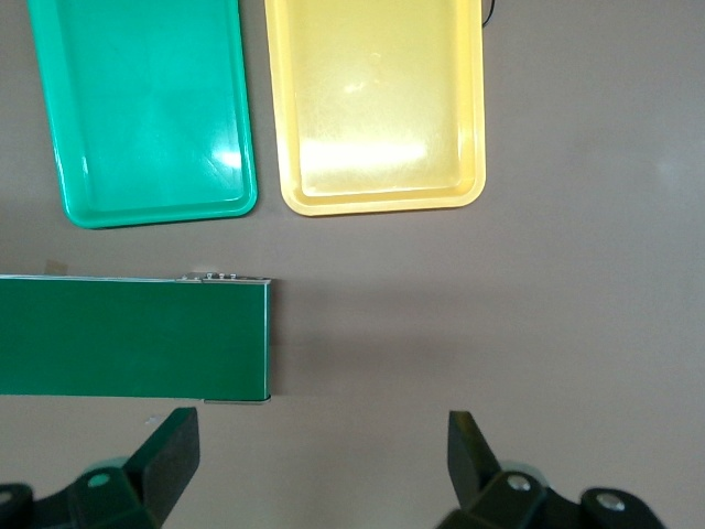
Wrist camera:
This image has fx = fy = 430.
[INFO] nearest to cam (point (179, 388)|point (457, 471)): Point (457, 471).
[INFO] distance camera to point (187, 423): 14.0 cm.
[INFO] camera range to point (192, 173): 56.7 cm.
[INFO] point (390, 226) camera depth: 58.1 cm.
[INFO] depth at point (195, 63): 54.9 cm.
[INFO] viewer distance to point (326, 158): 56.7 cm.
